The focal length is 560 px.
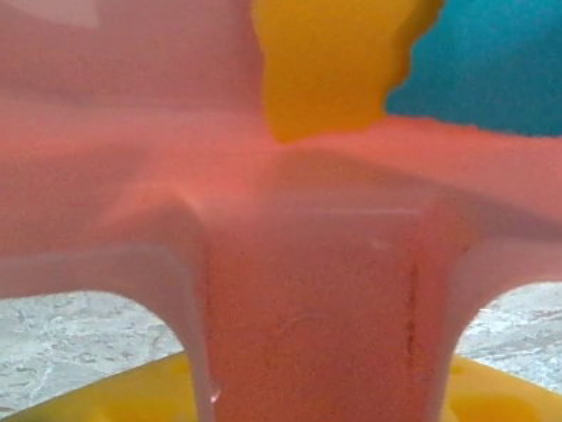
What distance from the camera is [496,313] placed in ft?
0.434

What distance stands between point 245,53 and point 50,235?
1.55 inches

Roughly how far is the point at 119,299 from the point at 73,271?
7.3 cm

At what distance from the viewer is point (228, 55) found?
0.082 m

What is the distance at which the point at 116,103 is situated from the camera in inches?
3.38

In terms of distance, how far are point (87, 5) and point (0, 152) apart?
0.081ft

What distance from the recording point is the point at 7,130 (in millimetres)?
76

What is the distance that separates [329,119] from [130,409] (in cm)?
4.5

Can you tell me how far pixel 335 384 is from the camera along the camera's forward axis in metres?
0.062

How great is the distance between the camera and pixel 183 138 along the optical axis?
2.96 inches

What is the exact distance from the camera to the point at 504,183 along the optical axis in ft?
0.211

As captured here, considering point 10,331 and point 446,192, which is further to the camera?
point 10,331

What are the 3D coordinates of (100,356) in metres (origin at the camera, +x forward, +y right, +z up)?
(0.139, -0.043, -0.035)

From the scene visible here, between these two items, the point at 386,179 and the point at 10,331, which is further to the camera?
the point at 10,331

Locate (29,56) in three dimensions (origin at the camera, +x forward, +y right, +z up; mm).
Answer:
(83, -38, 23)

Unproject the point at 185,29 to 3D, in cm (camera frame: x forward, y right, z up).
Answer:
(8.1, -1.4, 2.7)

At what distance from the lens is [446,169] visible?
6.7 centimetres

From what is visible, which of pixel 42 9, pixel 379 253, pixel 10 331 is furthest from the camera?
pixel 10 331

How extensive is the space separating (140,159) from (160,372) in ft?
0.102

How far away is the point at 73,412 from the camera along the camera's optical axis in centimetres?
7.1

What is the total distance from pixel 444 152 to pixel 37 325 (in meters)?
0.102

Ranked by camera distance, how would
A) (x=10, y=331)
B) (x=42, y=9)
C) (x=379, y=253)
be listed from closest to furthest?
(x=379, y=253) → (x=42, y=9) → (x=10, y=331)
